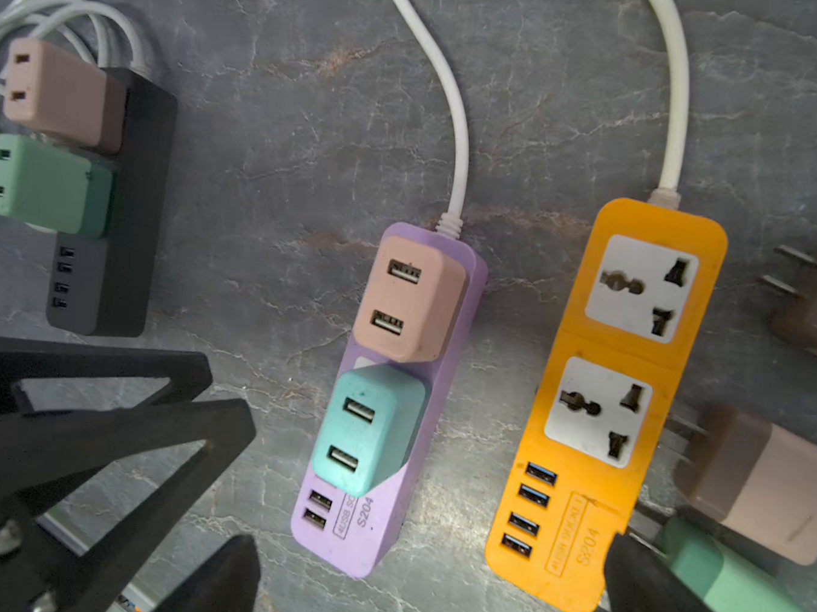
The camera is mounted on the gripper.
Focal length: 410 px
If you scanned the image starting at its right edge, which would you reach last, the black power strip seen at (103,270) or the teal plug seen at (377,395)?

the black power strip

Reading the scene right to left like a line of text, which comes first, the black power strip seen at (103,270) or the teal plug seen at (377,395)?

the teal plug

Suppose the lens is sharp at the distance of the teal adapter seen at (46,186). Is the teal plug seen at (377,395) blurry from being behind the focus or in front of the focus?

in front of the focus

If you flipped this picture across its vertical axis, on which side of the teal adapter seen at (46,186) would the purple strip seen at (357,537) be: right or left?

left

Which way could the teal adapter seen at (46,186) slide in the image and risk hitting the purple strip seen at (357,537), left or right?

right

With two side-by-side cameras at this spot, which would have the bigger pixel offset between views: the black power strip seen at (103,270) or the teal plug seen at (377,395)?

the teal plug

